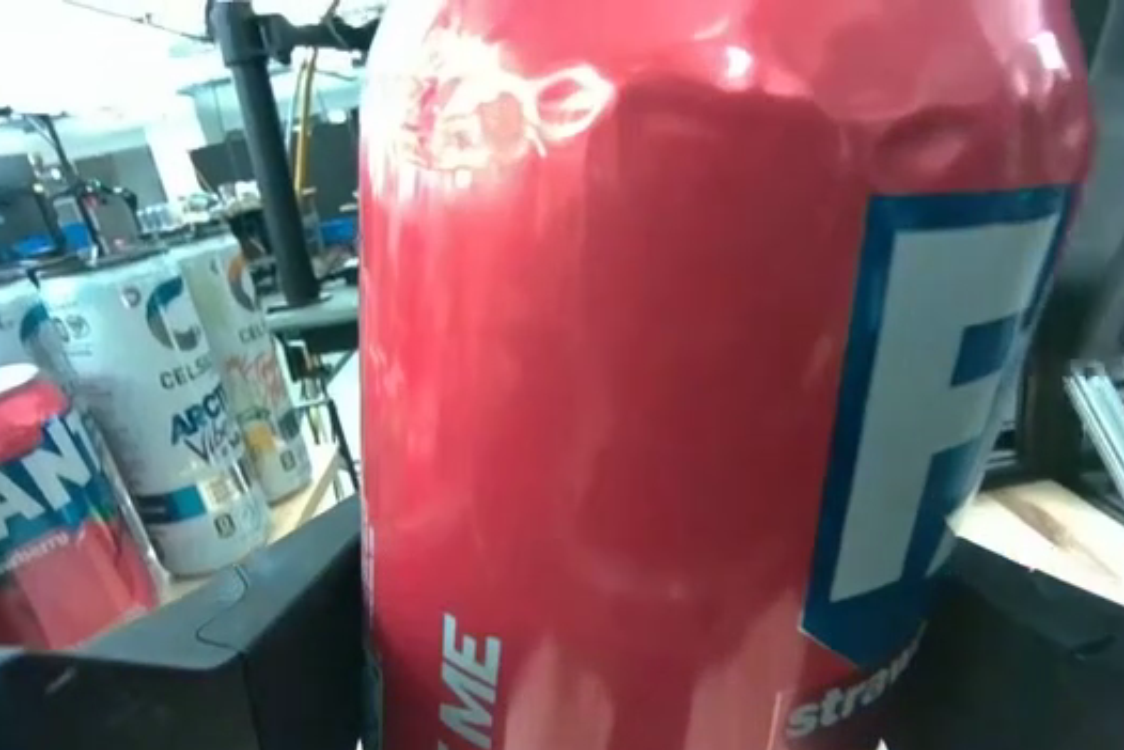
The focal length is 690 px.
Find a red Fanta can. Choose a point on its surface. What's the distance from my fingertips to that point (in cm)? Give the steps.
Where the fingertips would meet: pixel (611, 512), depth: about 11.0 cm
Red Fanta can: pixel (712, 364), depth: about 5.2 cm
Ahead = object depth - fingertip depth = 5.2 - 11.0 = -5.8 cm
Right of the fingertips: about 0.2 cm
Down from the fingertips: about -2.1 cm
Straight-line distance = sqrt(ahead^2 + right^2 + down^2) = sqrt((-5.8)^2 + 0.2^2 + (-2.1)^2) = 6.2 cm
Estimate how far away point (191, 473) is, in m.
0.33
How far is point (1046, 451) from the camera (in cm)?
52.5
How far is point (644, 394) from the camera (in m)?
0.05
